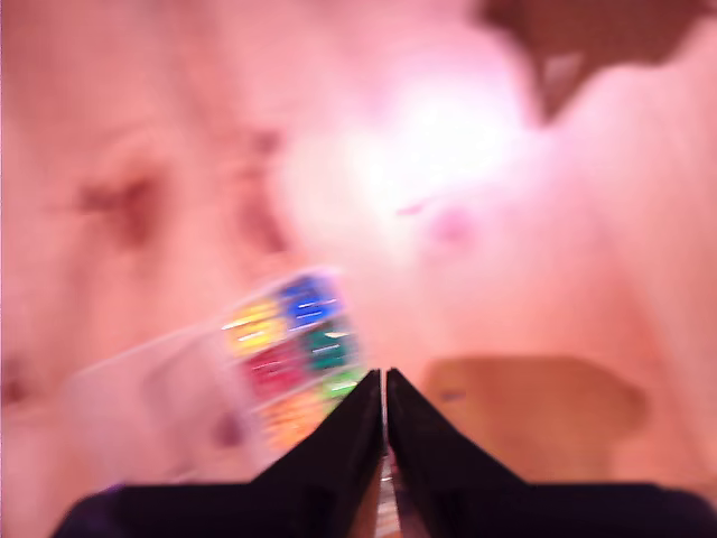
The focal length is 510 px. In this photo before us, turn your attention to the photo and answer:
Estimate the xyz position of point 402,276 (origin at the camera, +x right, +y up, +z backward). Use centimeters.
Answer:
(1.7, -0.1, -24.3)

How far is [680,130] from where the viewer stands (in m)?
0.213

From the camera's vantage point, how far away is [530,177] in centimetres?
22.7

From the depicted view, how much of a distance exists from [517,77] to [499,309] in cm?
10.4

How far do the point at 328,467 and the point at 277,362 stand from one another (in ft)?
0.557

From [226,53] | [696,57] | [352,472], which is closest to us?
[352,472]

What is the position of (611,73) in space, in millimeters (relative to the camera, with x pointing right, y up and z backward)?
(105, 86, -218)

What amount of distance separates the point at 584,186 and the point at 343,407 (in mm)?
166

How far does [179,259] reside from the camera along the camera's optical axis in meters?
0.270

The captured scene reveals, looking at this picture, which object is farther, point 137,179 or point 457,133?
point 137,179

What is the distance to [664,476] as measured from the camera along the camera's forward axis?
221 millimetres

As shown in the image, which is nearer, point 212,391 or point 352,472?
point 352,472

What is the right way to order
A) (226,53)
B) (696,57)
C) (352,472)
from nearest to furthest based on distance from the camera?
(352,472) < (696,57) < (226,53)

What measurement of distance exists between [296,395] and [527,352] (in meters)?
0.111

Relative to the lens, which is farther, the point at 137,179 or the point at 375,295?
the point at 137,179

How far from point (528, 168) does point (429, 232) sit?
52 mm

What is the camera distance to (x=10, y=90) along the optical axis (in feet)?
0.950

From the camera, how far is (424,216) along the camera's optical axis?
0.239 metres

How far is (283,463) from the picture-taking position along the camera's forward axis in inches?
3.39

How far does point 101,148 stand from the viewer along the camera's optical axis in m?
0.277

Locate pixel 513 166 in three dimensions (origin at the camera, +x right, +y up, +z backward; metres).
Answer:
(0.066, 0.049, -0.229)

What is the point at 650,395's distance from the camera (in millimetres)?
221

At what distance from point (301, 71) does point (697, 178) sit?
184 millimetres
